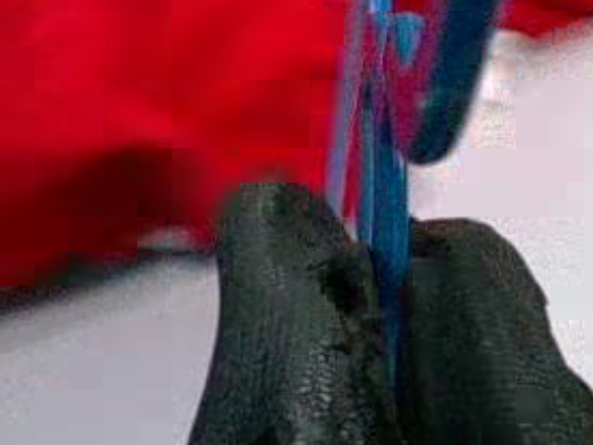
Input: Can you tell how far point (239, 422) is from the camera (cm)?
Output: 6.3 centimeters
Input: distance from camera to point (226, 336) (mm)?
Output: 70 millimeters
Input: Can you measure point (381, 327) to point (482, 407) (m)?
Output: 0.013 meters
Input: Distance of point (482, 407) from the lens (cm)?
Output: 6.5 centimeters
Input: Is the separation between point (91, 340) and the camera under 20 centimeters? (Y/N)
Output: N
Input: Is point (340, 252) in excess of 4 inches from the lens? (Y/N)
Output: N
